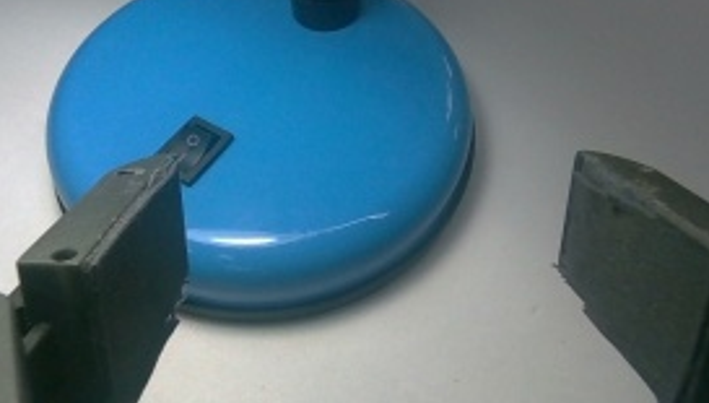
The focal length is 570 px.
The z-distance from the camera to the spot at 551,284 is 0.173 m.
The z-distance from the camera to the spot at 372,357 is 0.159 m.
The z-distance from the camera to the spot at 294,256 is 0.154 m.
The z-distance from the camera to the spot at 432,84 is 0.186 m.
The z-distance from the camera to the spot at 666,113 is 0.214 m.
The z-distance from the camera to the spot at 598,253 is 0.094 m.
